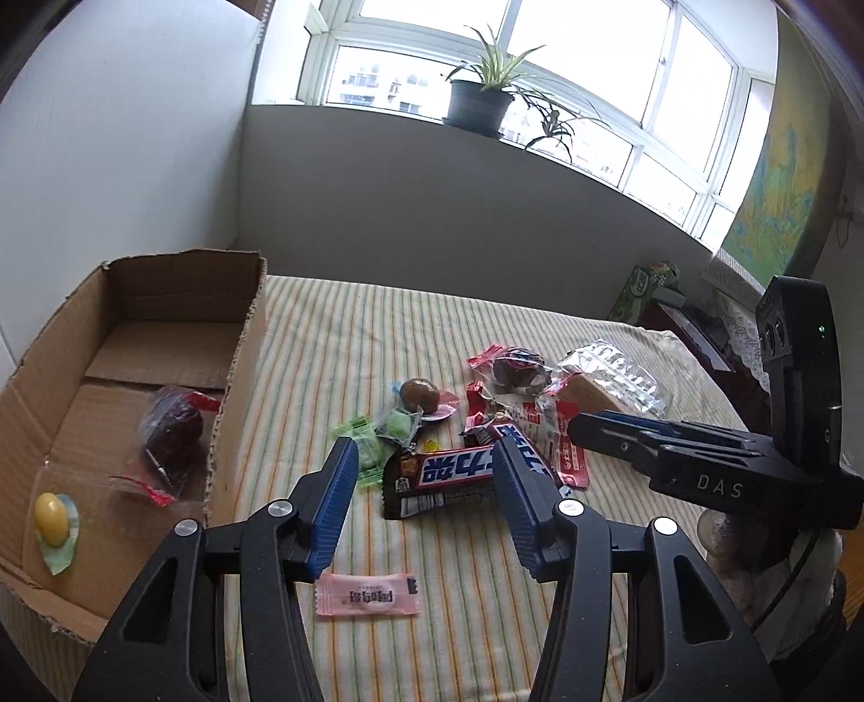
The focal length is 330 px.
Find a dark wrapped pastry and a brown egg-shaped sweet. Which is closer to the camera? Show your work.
Dark wrapped pastry: at (170, 432), depth ~ 12.6 cm
Brown egg-shaped sweet: at (420, 395), depth ~ 21.6 cm
Comparison: 12.6 < 21.6
Closer: dark wrapped pastry
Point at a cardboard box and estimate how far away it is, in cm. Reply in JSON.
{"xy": [233, 378], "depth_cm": 13.1}
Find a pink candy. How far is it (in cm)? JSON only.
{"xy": [369, 594], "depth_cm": 12.4}
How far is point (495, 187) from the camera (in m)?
0.670
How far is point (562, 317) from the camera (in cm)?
39.9
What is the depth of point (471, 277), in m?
0.816
